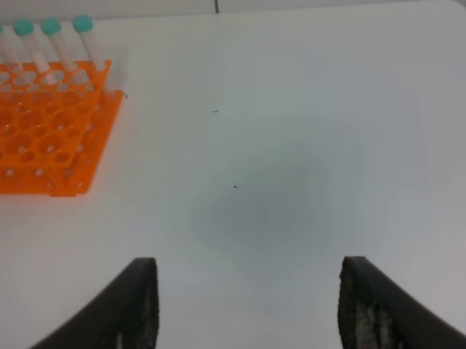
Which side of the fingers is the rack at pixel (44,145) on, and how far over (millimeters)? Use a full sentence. The off-center distance of the rack at pixel (44,145) from the gripper centerline is 187 mm to the left.
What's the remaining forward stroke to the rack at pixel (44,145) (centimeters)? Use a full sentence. The forward offset of the rack at pixel (44,145) from the gripper's fingertips along the gripper's axis is 34.1 cm.
